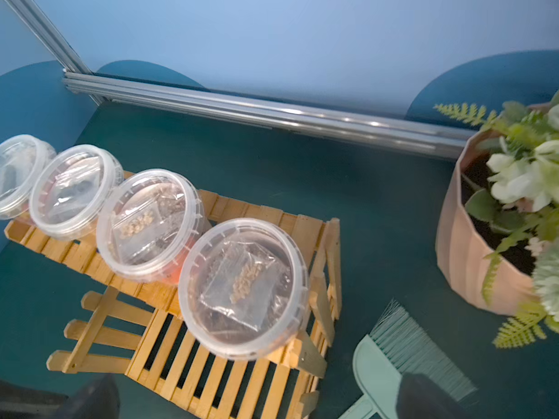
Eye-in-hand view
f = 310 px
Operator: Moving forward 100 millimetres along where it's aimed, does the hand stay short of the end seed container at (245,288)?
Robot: Nope.
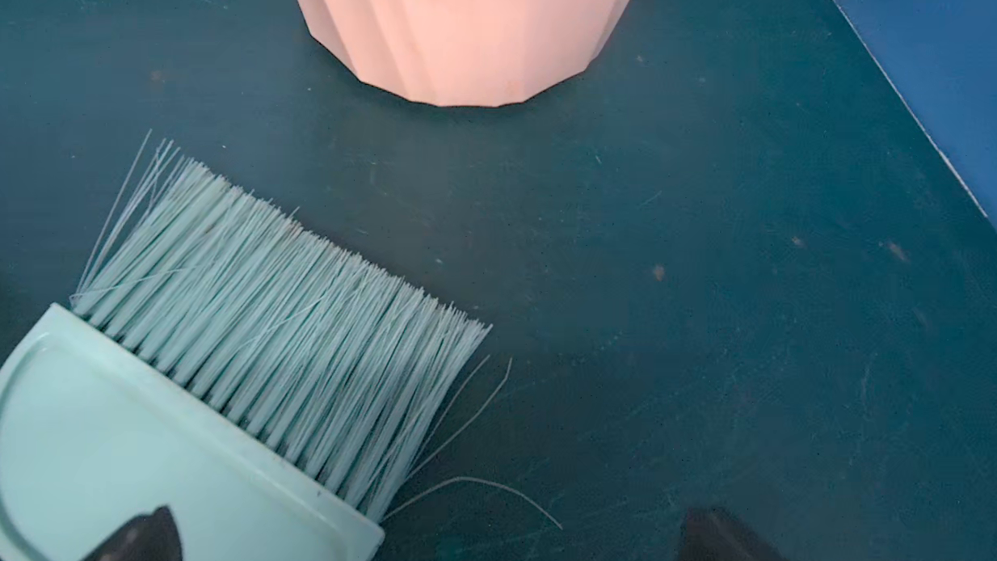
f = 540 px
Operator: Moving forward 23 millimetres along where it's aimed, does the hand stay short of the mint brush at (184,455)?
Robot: Yep.
